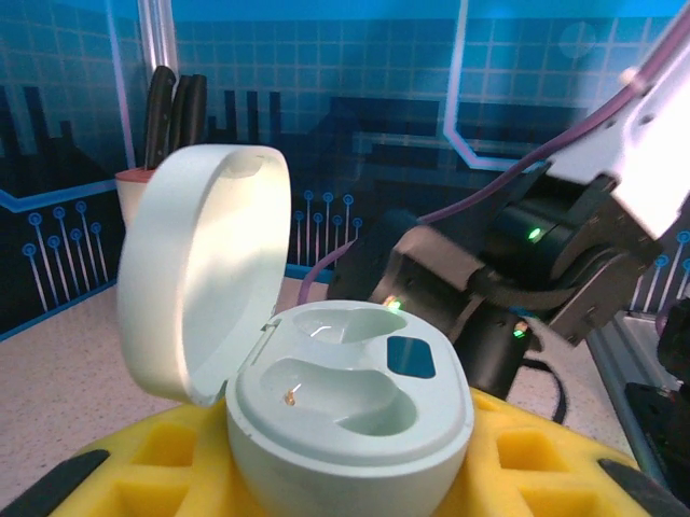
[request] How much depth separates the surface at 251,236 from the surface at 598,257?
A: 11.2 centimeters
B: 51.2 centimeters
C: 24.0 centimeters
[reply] A
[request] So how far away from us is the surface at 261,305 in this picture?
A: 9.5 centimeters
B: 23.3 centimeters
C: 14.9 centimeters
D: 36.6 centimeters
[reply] A
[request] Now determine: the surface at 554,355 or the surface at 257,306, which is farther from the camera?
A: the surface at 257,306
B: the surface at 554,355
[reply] B
